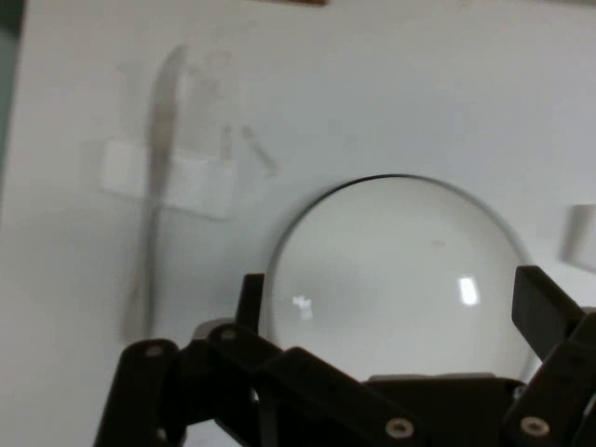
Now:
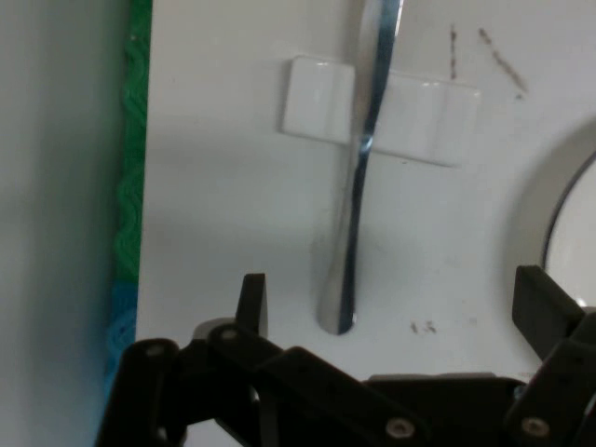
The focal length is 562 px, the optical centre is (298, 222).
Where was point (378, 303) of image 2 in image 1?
[167, 324]
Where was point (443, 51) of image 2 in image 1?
[219, 140]
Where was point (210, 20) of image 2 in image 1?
[55, 108]
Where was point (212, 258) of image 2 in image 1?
[42, 287]
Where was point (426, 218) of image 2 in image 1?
[205, 259]
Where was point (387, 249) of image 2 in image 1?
[176, 282]
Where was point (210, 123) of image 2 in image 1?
[49, 182]
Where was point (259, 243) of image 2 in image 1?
[79, 276]
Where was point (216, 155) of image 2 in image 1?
[51, 206]
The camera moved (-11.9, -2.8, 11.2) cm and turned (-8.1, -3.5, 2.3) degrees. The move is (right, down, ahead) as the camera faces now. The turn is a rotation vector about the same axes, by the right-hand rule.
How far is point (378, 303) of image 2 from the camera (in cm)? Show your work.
In image 1: (167, 324)
Lens distortion: small
Without the rotation = (167, 324) rotated by (8.1, 3.5, -2.3) degrees = (207, 247)
Parallax in x = 207 − 378 = -171 px
Pixels from centre = 207 − 298 = -91 px
Depth = (focal length × move right − pixels from centre × move ahead) ÷ parallax = (562 × (-11.9) − (-91) × 11.2) ÷ (-171) = (-6687.8 − (-1019.2)) ÷ (-171) = -5668.6 ÷ (-171) = 33.1 cm
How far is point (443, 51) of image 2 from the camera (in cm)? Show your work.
In image 1: (219, 140)
Lens distortion: small
Without the rotation = (219, 140) rotated by (8.1, 3.5, -2.3) degrees = (247, 60)
Parallax in x = 247 − 443 = -196 px
Pixels from centre = 247 − 298 = -51 px
Depth = (focal length × move right − pixels from centre × move ahead) ÷ parallax = (562 × (-11.9) − (-51) × 11.2) ÷ (-196) = (-6687.8 − (-571.2)) ÷ (-196) = -6116.6 ÷ (-196) = 31.2 cm
